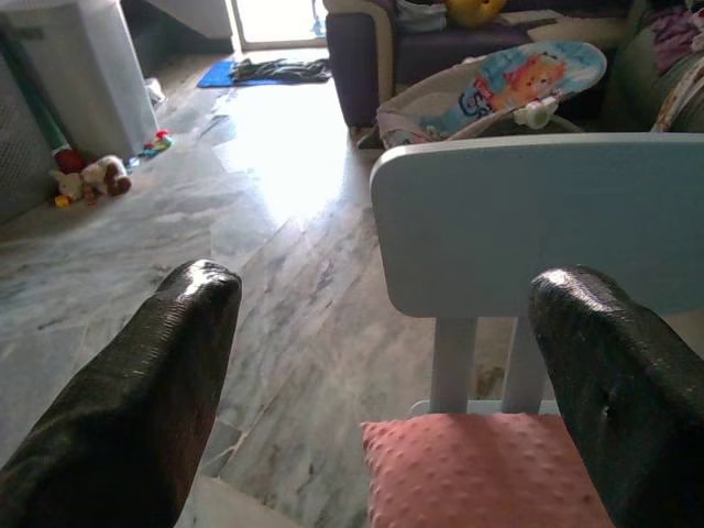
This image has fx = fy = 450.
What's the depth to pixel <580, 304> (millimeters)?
About 80 millimeters.
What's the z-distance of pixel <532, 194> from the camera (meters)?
0.394 meters.
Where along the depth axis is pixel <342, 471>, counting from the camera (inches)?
It's roughly 32.1 inches from the lens.
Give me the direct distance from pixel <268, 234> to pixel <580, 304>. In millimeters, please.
They're about 1240 millimeters apart.
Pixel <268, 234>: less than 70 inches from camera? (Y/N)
Y
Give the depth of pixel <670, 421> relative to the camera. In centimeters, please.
The camera is 6.1 centimeters from pixel <670, 421>.
